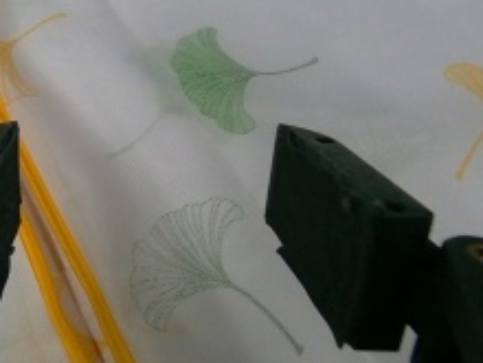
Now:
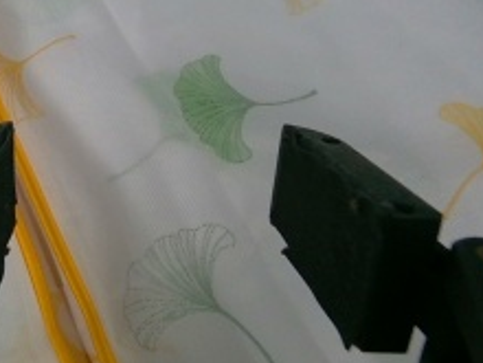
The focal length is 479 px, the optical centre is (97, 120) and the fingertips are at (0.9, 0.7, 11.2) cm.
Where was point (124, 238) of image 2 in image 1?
[127, 217]
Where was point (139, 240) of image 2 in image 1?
[143, 218]
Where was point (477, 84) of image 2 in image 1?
[482, 44]
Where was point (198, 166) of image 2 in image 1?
[201, 139]
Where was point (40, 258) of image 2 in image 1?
[41, 243]
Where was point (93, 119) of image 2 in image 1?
[88, 97]
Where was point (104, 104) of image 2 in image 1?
[99, 81]
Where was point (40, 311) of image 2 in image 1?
[42, 297]
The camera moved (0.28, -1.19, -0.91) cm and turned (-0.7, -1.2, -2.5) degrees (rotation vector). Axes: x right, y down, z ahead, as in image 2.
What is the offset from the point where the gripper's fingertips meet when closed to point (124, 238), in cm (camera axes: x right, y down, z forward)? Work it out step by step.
Match in image 1: (127, 217)
Lens distortion: small
With the camera's turn undone = (127, 217) rotated by (0.7, 1.2, 2.5) degrees = (133, 212)
Parallax in y = 212 - 238 = -26 px
Pixels from centre = 212 - 120 = 92 px
Depth = (focal length × move down - pixels from centre × move ahead) / parallax = (479 × (-1.19) - 92 × (-0.91)) / (-26) = (-570.01 - (-83.72)) / (-26) = -486.29 / (-26) = 18.7 cm
Right of the camera = (x - centre x) × depth / focal length = (124 - 97) × 18.7 / 479 = 1.1 cm
Down from the camera = (y - centre y) × depth / focal length = (238 - 120) × 18.7 / 479 = 4.6 cm
Offset = (right, down, depth) - fingertips = (1.1, 4.6, 18.7) - (0.9, 0.7, 11.2) = (0.2, 3.9, 7.5) cm
Is that point where the fingertips would close? no
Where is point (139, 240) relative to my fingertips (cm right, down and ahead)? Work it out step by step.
Match in image 1: (143, 218)
Lens distortion: small
With the camera's turn undone = (143, 218) rotated by (0.7, 1.2, 2.5) degrees = (149, 214)
Parallax in y = 214 - 240 = -26 px
Pixels from centre = 214 - 120 = 94 px
Depth = (focal length × move down - pixels from centre × move ahead) / parallax = (479 × (-1.19) - 94 × (-0.91)) / (-26) = (-570.01 - (-85.54)) / (-26) = -484.47 / (-26) = 18.6 cm
Right of the camera = (x - centre x) × depth / focal length = (139 - 97) × 18.6 / 479 = 1.6 cm
Down from the camera = (y - centre y) × depth / focal length = (240 - 120) × 18.6 / 479 = 4.7 cm
Offset = (right, down, depth) - fingertips = (1.6, 4.7, 18.6) - (0.9, 0.7, 11.2) = (0.7, 4.0, 7.4) cm
Is that point where the fingertips would close? no
